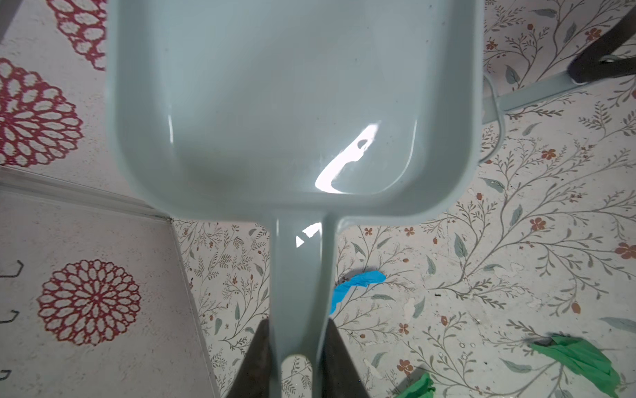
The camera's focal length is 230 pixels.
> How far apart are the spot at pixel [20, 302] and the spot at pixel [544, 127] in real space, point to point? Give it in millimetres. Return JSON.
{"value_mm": 833}
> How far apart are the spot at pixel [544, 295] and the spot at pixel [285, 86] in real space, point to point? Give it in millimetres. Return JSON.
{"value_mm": 387}
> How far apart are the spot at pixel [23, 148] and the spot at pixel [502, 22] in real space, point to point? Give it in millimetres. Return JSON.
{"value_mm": 879}
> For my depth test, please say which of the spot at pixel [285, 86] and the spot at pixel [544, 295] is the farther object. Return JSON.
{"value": "spot at pixel [544, 295]"}
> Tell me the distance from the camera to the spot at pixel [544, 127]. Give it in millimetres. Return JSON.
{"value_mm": 345}
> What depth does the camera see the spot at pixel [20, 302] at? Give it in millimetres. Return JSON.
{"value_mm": 336}
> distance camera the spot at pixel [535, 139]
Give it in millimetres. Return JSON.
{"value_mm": 346}
